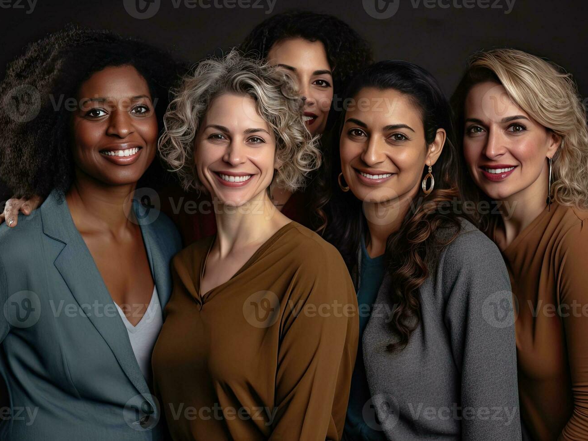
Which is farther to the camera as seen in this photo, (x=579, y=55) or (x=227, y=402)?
(x=579, y=55)

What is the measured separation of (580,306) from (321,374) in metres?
1.11

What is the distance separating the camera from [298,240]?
268cm

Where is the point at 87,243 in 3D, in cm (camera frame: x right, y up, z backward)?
(-90, -10, -298)

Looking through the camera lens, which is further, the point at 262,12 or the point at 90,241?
the point at 262,12

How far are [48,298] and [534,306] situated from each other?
2.01 m

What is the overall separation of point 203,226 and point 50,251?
0.94 meters

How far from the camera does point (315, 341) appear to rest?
249 centimetres

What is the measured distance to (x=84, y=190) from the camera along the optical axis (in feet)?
10.00

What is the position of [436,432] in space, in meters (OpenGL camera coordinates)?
(0.58, -0.86, -2.79)

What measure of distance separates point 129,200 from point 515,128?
1.77 meters

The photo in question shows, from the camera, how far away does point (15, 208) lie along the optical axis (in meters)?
2.90

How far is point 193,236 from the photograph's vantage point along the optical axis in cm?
355

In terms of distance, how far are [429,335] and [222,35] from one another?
9.35 ft

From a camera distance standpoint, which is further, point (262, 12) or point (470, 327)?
point (262, 12)

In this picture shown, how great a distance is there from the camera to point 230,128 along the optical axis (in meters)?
2.76

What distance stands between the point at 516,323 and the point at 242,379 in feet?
4.00

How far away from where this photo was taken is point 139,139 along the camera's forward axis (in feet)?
9.91

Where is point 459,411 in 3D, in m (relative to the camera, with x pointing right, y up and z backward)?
(0.68, -0.78, -2.81)

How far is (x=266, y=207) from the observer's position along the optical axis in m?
2.87

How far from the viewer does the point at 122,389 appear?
2.82 m
